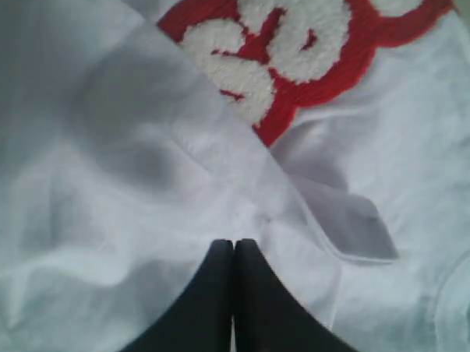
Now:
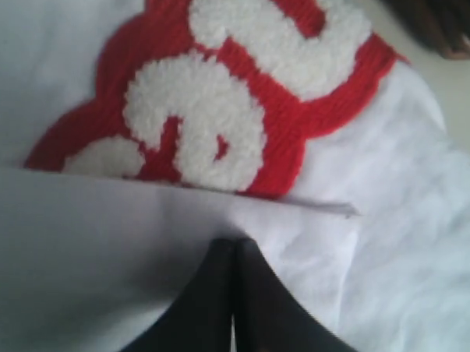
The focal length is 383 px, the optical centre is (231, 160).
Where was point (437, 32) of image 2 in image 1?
out of view
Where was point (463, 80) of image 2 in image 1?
out of view
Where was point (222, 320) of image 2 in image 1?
on the gripper
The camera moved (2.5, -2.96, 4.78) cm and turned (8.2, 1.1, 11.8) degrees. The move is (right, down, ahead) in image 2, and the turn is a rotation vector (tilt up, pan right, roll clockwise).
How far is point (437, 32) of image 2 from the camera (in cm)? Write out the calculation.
In image 1: out of view, so can't triangulate
Depth by eye ≈ 16.1 cm
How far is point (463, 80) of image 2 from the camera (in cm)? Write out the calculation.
In image 1: out of view, so can't triangulate
Depth by eye ≈ 16.3 cm
